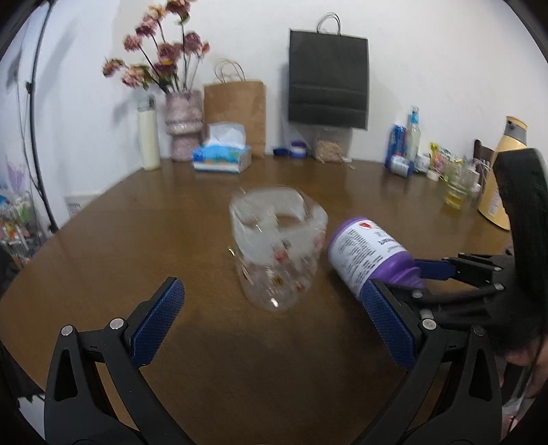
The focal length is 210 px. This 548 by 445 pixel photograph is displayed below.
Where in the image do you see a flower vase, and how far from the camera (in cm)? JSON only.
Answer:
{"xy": [183, 127], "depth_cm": 58.3}

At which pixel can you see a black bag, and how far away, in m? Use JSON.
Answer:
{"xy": [329, 89], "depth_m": 0.531}

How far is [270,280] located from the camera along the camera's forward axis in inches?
5.89

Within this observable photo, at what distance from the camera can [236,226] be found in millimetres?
146

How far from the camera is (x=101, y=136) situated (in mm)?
660

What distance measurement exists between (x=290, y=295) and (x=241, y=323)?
1.92 inches

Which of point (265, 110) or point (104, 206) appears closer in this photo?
point (104, 206)

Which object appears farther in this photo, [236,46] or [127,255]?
[236,46]

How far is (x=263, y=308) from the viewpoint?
179 mm

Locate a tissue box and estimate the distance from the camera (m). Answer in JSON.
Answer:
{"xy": [223, 156], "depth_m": 0.503}

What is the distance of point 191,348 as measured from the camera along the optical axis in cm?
13.6

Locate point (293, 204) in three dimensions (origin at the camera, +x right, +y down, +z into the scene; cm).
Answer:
(1.8, -1.2, 17.8)

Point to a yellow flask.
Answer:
(491, 196)

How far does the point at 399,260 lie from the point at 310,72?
59.7cm

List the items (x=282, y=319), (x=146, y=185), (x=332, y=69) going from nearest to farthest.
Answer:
(x=282, y=319) → (x=146, y=185) → (x=332, y=69)

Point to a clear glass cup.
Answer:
(277,253)

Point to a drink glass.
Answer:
(456, 192)

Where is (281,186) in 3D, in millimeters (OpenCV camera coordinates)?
(18, -71, 452)

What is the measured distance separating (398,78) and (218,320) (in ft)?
3.108

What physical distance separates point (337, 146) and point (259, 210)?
22.97 inches

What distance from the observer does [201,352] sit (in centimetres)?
13.5

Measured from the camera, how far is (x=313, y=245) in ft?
0.475

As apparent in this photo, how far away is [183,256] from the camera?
0.777 feet
